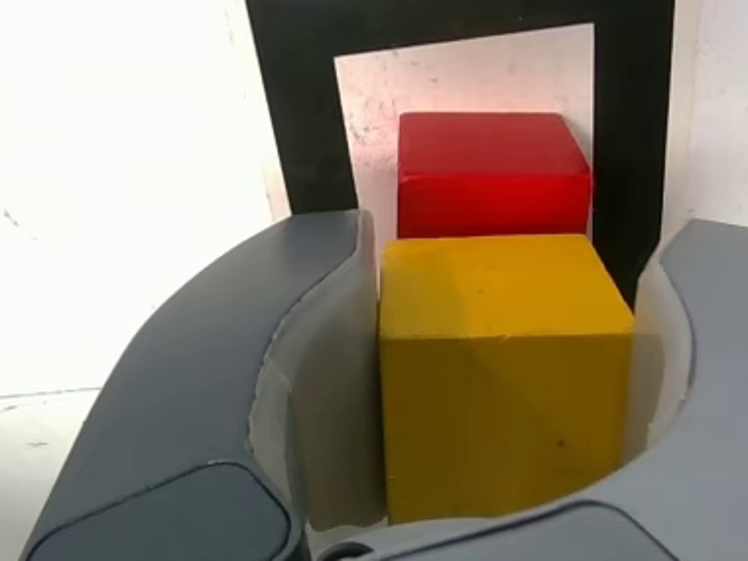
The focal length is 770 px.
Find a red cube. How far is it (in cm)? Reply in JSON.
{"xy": [493, 174], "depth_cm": 15.7}
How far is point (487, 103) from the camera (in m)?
0.19
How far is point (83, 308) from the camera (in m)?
0.22
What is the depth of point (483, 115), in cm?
18.8
